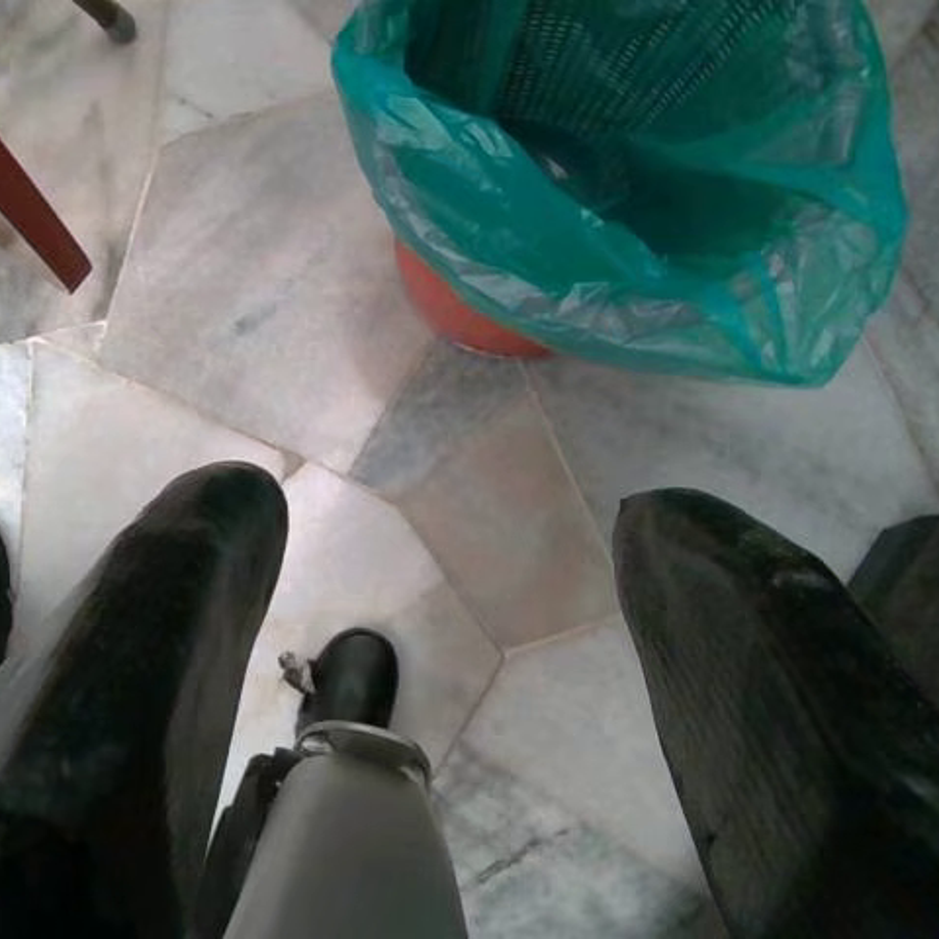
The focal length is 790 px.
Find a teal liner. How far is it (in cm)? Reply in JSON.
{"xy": [621, 177], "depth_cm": 61.0}
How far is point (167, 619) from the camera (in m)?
0.06
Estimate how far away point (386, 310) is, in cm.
66.6
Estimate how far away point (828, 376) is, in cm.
38.4
